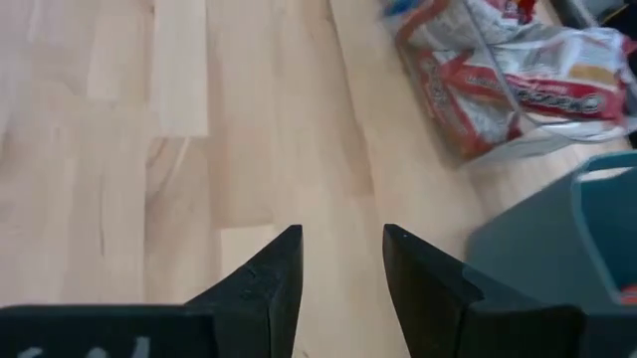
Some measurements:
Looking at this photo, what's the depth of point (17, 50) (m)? 0.252
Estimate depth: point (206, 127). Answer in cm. 27.0
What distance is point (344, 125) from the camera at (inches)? 12.2
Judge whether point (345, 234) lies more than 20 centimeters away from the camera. Yes.
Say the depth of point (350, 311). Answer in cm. 24.6
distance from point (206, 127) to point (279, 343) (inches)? 9.2
